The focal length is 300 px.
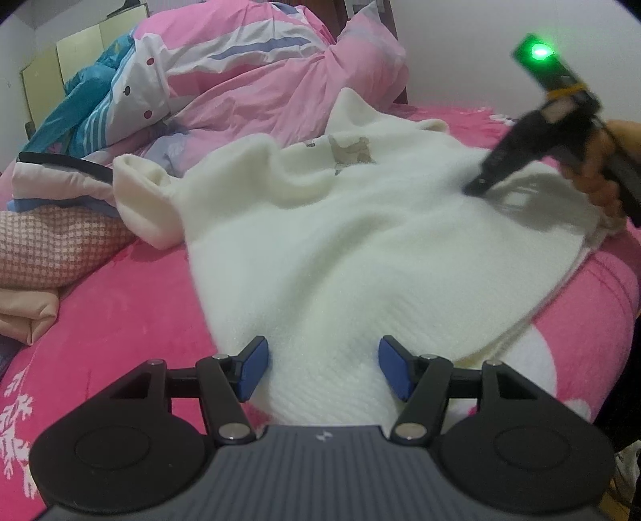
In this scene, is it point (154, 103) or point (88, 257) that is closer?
point (88, 257)

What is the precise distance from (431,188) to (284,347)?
215 mm

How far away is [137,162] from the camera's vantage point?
341 millimetres

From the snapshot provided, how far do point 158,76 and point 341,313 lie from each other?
714 millimetres

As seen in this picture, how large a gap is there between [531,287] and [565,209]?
0.368 feet

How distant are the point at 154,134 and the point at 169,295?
576mm

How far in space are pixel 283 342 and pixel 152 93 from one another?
69.9cm

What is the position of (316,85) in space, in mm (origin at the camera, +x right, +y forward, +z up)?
(-8, 544, 405)

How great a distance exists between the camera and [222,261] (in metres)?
0.251

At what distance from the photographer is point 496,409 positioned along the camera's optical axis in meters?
0.061

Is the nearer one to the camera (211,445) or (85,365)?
(211,445)

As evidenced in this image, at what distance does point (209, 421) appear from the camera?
63mm

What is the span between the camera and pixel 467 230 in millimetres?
224

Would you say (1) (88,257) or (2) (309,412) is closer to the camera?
(2) (309,412)

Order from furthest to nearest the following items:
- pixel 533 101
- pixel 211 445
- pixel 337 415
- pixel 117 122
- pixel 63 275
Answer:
pixel 533 101 > pixel 117 122 > pixel 63 275 > pixel 337 415 > pixel 211 445

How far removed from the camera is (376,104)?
617 millimetres

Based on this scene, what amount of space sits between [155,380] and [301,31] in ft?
2.828

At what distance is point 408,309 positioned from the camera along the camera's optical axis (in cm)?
17.3

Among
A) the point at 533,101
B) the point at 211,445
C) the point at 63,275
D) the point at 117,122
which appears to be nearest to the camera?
the point at 211,445

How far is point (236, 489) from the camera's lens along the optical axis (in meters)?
0.043

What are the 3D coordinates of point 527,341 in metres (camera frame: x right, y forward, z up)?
(0.120, 0.143, -0.037)

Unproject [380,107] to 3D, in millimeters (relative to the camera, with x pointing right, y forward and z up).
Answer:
(147, 640, 416)

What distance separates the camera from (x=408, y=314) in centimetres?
17.0
